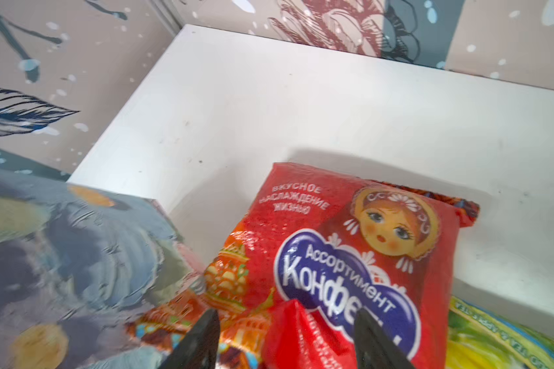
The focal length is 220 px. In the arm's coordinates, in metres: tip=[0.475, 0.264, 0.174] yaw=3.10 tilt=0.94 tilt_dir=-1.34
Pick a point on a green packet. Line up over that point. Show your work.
Green packet: at (502, 358)
Spot straight below the gripper: (321, 313)
Error right in the picture ≈ 0.119 m
Error up in the picture ≈ -0.026 m
Picture right, in the arm's axes = (cos(yaw), sin(yaw)) = (cos(3.10), sin(3.10)) = (-0.999, 0.042)
Picture up, in the arm's axes = (-sin(yaw), cos(yaw)) = (-0.042, -0.999)
Move = error right × picture right + error up × picture up = 0.119 × (-0.999, 0.042) + (-0.026) × (-0.042, -0.999) = (-0.118, 0.031) m
Target = tip + move = (0.475, 0.264) + (-0.118, 0.031) = (0.357, 0.295) m
Length of the move = √((-0.118)² + 0.031²) = 0.122 m
Lined up to begin with (within 0.02 m)? 0.122 ≥ 0.02, so no
